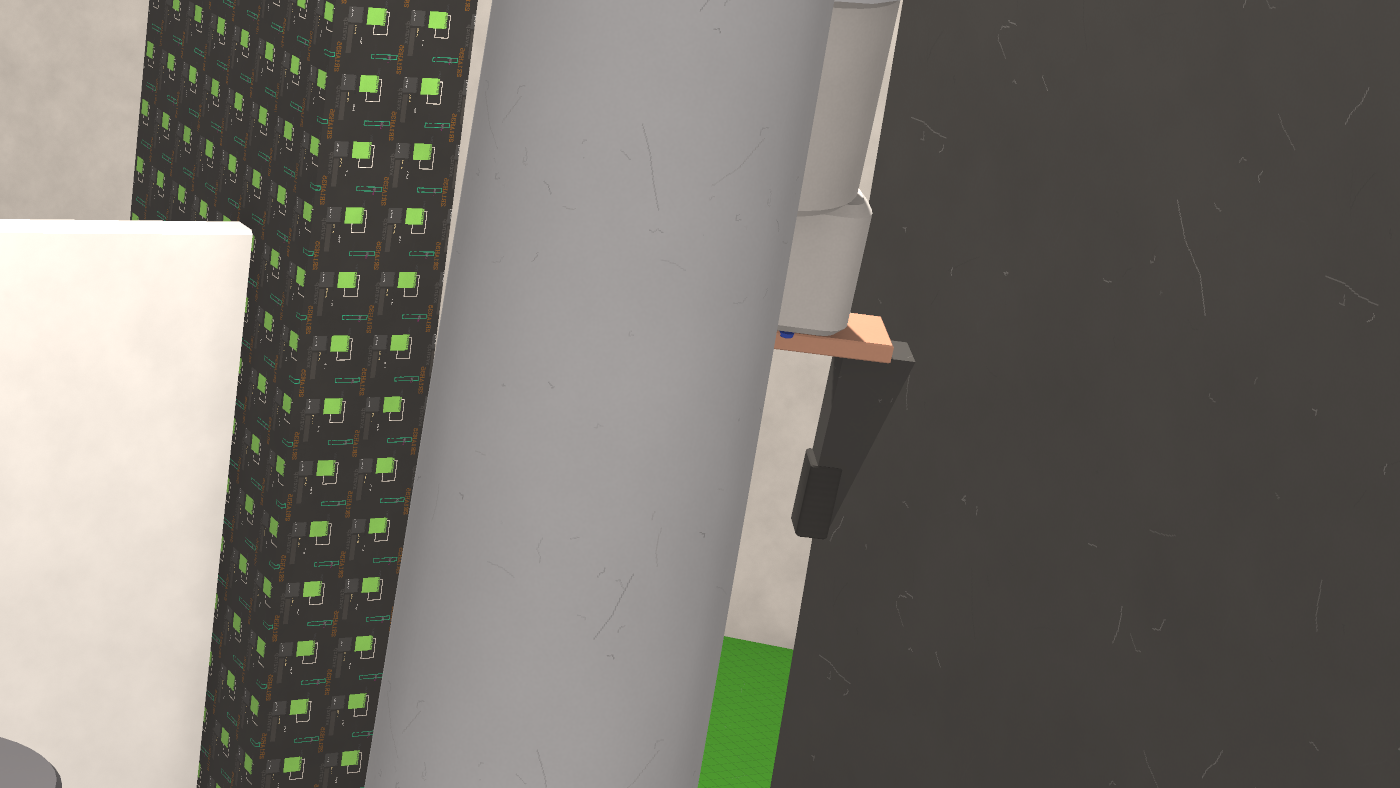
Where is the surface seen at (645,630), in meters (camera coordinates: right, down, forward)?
(-0.011, 0.047, 0.516)

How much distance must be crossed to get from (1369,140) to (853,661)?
0.383 m

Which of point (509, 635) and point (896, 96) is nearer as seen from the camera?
point (509, 635)

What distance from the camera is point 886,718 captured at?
1160mm

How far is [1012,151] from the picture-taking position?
1.075m

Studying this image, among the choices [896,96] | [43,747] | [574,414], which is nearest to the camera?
[574,414]

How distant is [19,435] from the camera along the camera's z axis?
2.383 m

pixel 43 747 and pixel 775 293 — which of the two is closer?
pixel 775 293

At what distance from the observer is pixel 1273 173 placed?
94.9 cm

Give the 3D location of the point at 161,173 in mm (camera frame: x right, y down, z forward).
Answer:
(-553, -226, 2641)

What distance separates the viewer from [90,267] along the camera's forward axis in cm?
236.8

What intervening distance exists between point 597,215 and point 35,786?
47.2 centimetres

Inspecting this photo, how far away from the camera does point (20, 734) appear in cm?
248.0

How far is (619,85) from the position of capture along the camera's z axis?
50.2 centimetres

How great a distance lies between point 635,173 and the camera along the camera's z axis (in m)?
0.502

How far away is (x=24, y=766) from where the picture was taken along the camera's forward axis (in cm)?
90.4

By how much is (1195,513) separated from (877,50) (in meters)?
0.326

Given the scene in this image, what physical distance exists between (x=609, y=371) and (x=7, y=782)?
0.465m

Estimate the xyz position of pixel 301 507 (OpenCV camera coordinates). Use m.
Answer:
(-0.374, 0.107, 2.414)

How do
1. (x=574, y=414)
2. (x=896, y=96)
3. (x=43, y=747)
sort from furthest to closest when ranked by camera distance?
1. (x=43, y=747)
2. (x=896, y=96)
3. (x=574, y=414)

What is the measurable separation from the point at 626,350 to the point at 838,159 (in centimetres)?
24.6

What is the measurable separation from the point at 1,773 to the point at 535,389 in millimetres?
461
